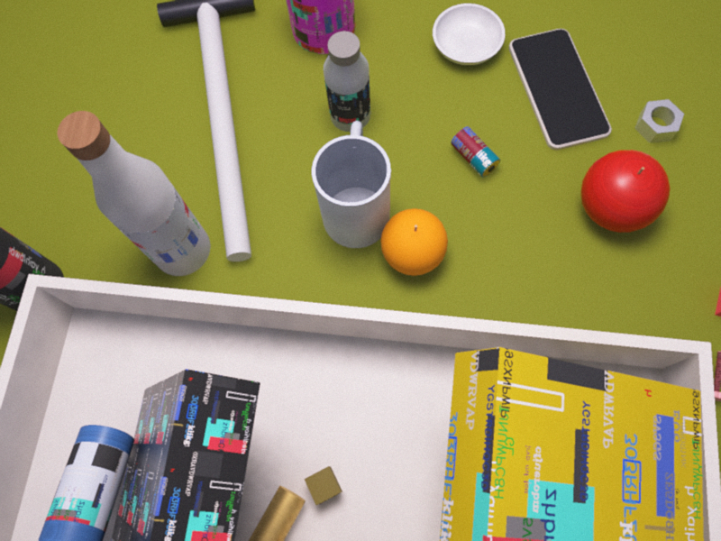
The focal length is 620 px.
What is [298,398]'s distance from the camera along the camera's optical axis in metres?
0.593

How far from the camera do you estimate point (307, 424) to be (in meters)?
0.584

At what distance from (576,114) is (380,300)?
0.974ft

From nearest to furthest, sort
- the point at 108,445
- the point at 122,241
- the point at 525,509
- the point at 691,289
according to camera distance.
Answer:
the point at 525,509 → the point at 108,445 → the point at 691,289 → the point at 122,241

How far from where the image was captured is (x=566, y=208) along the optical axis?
0.648 m

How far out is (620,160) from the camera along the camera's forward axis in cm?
58.6

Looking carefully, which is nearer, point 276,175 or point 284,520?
point 284,520

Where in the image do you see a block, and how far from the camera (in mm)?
(323, 485), 543 mm

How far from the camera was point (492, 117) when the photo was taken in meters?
0.687

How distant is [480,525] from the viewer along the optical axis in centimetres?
38.8

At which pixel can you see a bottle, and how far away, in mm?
(137,197), 495 mm

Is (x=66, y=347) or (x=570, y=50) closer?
(x=66, y=347)

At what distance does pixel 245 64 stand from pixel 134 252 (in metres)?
0.253

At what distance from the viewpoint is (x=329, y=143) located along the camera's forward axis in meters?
0.567

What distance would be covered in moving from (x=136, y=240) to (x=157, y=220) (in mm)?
39

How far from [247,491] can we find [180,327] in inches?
6.75

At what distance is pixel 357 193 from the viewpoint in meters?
0.659

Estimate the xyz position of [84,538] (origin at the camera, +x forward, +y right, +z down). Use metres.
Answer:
(0.480, -0.213, 0.207)

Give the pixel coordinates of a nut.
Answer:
[665, 114]

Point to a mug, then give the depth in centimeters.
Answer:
(353, 181), 64.9 centimeters

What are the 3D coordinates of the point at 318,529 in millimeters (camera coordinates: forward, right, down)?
(554, -37, 230)
